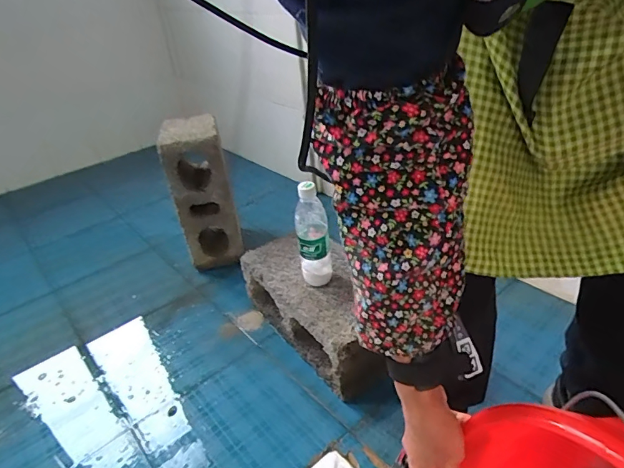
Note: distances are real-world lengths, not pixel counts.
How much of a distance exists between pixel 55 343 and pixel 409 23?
114.2 centimetres

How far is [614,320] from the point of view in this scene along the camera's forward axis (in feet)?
1.977

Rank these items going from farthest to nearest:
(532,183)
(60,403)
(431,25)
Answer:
(60,403)
(532,183)
(431,25)

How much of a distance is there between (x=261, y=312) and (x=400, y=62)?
0.857m

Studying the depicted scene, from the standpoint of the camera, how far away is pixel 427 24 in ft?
0.830

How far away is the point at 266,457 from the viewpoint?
0.760 meters

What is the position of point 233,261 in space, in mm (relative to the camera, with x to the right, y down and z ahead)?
(-224, 79, 1243)

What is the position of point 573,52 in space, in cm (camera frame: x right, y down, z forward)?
(23.8, -16.5, 39.8)

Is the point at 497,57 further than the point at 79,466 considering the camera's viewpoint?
No

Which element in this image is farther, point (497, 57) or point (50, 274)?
point (50, 274)

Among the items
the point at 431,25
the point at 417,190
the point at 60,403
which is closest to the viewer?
the point at 431,25

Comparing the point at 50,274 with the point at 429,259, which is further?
the point at 50,274

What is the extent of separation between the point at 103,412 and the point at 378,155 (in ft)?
2.703

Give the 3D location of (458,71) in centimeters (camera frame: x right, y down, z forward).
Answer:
(9.6, -10.7, 28.7)

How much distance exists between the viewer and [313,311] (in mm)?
846

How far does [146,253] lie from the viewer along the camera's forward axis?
1.335m

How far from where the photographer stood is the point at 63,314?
3.720 ft

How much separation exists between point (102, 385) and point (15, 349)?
1.021 feet

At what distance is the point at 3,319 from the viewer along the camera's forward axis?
1125 mm

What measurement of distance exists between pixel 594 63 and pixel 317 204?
20.27 inches

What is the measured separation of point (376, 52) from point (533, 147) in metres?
0.256

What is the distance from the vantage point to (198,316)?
3.538ft

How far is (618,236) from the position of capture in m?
0.465
